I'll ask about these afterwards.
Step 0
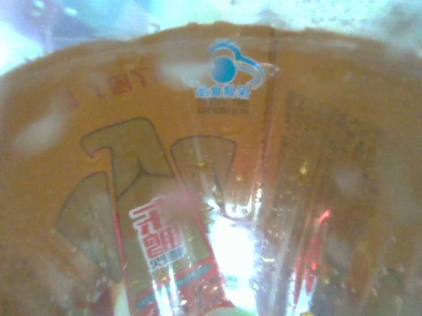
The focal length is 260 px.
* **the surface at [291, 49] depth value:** 0.208m
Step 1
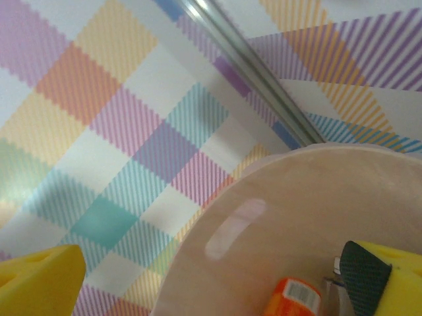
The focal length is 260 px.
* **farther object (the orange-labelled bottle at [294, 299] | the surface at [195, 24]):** the surface at [195, 24]
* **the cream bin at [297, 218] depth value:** 0.282m
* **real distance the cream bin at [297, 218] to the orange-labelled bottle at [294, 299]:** 0.085m
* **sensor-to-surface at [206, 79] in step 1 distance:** 0.449m
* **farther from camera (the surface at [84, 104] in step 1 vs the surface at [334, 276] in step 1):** the surface at [84, 104] in step 1
